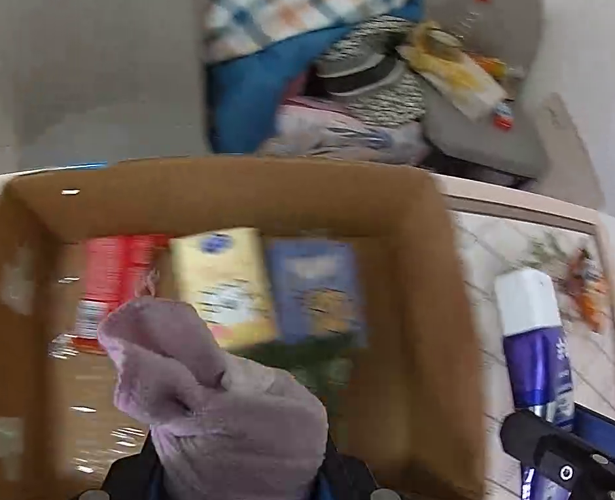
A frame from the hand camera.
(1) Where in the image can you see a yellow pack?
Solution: x=227, y=285
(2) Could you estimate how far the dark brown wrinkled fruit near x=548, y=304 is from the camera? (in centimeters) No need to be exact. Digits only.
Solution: No dark brown wrinkled fruit in view
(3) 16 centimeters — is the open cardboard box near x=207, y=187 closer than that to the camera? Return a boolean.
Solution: False
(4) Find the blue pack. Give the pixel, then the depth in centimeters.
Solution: x=322, y=292, 33 centimeters
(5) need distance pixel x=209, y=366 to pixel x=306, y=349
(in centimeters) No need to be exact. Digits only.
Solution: 22
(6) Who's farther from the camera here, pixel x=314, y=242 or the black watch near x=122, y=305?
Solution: No black watch in view
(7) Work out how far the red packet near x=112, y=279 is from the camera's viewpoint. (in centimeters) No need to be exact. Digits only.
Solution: 29
